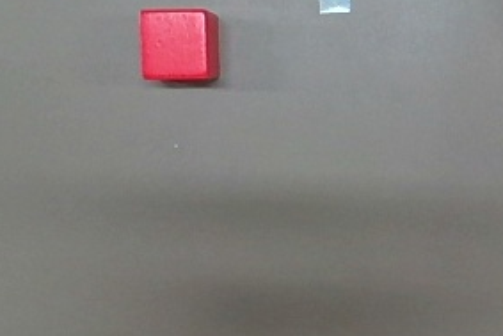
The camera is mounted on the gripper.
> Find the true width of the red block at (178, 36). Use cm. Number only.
5.5
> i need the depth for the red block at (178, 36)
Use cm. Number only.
49.6
